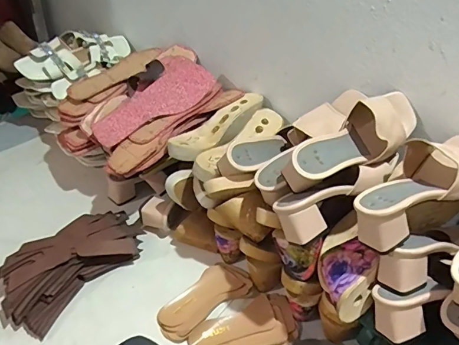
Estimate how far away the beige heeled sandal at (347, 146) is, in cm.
58.4
